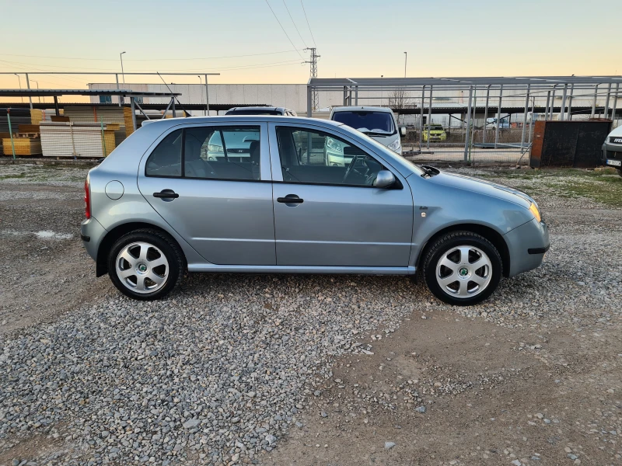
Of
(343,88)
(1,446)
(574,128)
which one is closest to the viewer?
(1,446)

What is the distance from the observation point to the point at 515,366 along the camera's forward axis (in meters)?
3.35

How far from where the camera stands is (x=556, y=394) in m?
2.99

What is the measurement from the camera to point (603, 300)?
14.7ft

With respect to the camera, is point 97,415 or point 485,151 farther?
point 485,151

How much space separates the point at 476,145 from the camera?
20.8 metres

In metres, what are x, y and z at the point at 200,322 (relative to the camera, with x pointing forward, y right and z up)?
(4.02, -0.94, -0.77)

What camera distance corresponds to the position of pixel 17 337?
3.76m

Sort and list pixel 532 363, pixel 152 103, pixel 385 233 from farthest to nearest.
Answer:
pixel 152 103
pixel 385 233
pixel 532 363

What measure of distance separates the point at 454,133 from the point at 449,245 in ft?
130

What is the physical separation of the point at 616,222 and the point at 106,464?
27.2 feet

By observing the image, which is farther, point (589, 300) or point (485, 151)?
point (485, 151)

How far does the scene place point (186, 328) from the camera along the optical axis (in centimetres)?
391

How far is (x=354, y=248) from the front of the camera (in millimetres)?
4254

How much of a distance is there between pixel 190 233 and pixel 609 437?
342 cm

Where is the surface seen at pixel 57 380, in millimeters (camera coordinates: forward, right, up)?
(3156, -1700, -995)

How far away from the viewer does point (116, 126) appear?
18.3 m

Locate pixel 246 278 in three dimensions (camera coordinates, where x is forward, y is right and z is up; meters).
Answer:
(5.07, -0.70, -0.49)

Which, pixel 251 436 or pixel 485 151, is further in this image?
pixel 485 151

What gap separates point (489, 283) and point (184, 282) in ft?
9.94

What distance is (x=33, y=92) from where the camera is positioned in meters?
19.1

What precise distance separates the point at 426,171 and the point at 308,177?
1.23m

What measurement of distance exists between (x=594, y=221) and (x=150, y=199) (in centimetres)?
722
